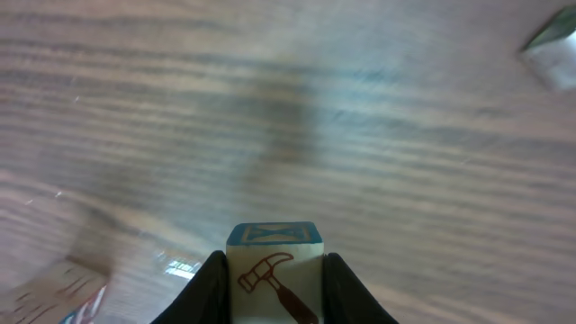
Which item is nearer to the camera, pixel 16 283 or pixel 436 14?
pixel 436 14

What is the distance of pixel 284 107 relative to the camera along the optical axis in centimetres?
16.5

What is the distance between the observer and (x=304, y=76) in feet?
0.533

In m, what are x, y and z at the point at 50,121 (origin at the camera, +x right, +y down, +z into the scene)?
(-0.137, -0.023, 0.169)

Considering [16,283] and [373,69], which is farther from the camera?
[16,283]

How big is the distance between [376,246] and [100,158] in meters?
0.173

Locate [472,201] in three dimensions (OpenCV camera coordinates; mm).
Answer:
(110, 24, 171)

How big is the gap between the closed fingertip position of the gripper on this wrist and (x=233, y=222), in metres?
0.086

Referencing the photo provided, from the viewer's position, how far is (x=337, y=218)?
0.569 feet

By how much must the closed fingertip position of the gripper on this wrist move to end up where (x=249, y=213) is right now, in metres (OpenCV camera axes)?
(-0.021, -0.003, 0.079)

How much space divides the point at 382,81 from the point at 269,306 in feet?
0.429

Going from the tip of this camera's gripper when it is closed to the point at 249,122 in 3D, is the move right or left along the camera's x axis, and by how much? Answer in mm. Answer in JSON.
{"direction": "left", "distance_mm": 20}

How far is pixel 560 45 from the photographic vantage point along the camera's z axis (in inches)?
5.63

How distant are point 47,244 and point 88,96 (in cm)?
9.6

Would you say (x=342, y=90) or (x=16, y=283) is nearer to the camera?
(x=342, y=90)

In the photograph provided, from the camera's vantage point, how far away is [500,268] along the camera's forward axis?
176 mm

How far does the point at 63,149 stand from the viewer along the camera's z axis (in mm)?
171

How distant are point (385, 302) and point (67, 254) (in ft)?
0.657

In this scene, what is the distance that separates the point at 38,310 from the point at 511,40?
28.0 cm

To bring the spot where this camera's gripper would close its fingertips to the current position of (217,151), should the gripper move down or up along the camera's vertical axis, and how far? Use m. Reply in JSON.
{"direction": "up", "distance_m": 0.040}

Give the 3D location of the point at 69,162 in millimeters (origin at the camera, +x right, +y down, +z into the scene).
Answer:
(-128, 1, 172)

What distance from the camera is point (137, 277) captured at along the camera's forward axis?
7.15 inches

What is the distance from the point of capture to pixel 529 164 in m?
0.167

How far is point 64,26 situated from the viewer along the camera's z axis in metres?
0.162

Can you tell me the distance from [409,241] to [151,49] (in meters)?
0.187
